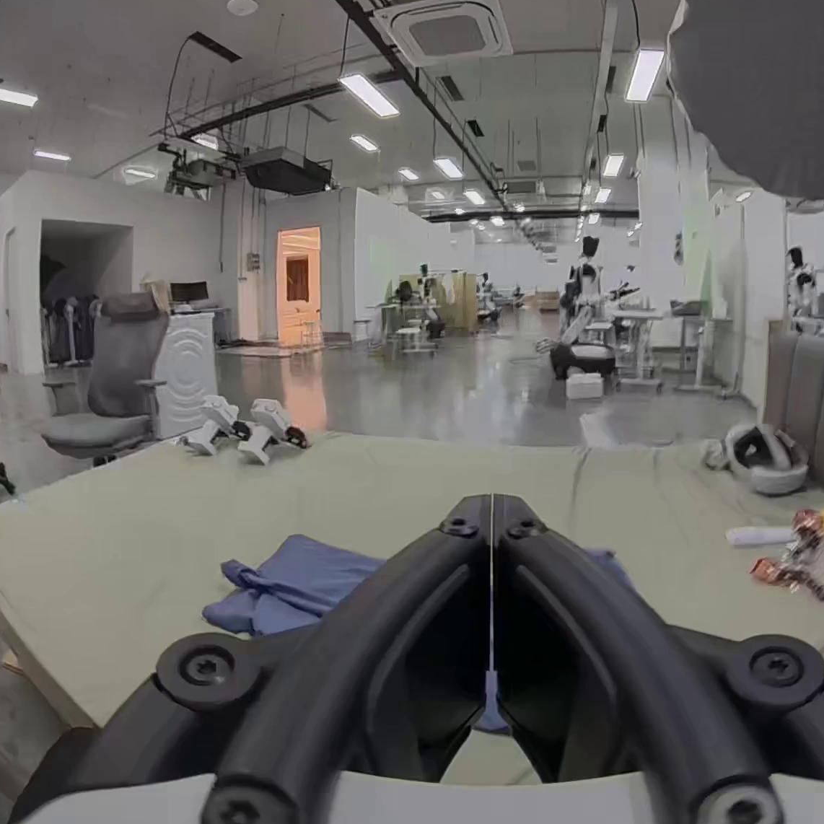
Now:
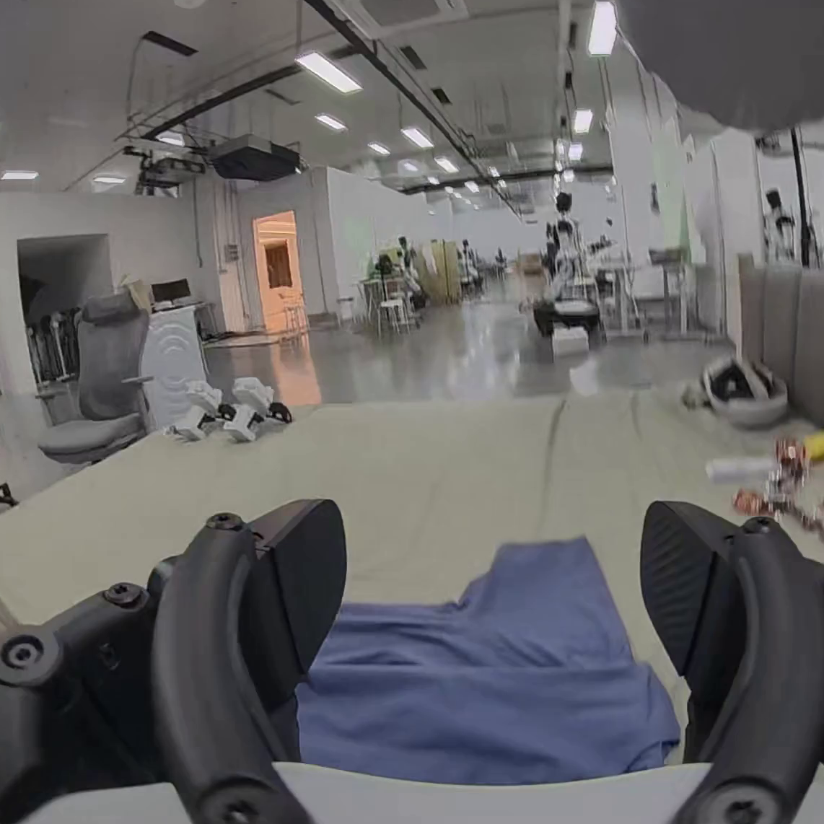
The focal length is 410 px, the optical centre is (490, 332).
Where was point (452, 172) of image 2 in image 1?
[479, 205]
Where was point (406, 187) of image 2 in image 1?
[432, 215]
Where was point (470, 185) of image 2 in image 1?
[495, 218]
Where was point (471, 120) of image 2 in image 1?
[503, 154]
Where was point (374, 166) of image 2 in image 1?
[403, 191]
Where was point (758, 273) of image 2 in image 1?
[788, 341]
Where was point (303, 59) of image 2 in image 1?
[345, 79]
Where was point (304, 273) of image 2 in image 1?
[323, 289]
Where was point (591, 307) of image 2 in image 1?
[607, 352]
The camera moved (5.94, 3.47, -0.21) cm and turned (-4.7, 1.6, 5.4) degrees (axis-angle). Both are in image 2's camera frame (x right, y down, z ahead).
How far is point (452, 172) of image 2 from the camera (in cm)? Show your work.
Match in image 1: (479, 205)
Lens distortion: small
Without the rotation = (479, 205) rotated by (4.7, -1.6, -5.4) degrees = (453, 169)
Parallax in y = 169 - 172 = -3 px, too small to triangulate
Estimated depth ~ 808.3 cm
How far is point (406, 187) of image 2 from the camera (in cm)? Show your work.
Match in image 1: (432, 215)
Lens distortion: small
Without the rotation = (432, 215) rotated by (4.7, -1.6, -5.4) degrees = (406, 184)
Parallax in y = 184 - 187 = -3 px, too small to triangulate
Estimated depth ~ 797.0 cm
